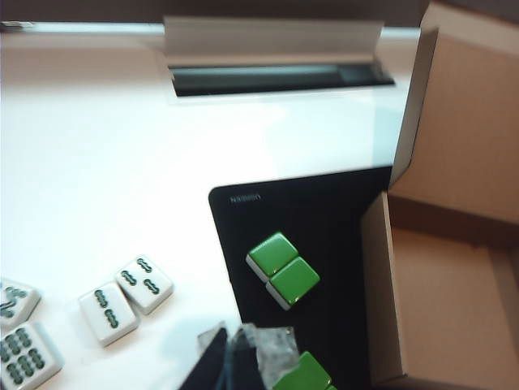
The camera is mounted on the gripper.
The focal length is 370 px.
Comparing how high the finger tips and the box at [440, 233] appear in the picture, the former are lower.
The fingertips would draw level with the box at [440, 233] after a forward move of 30.6 centimetres.
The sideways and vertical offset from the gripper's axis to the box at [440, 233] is 21.6 centimetres right and 17.6 centimetres down.
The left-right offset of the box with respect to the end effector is 21.6 centimetres right.
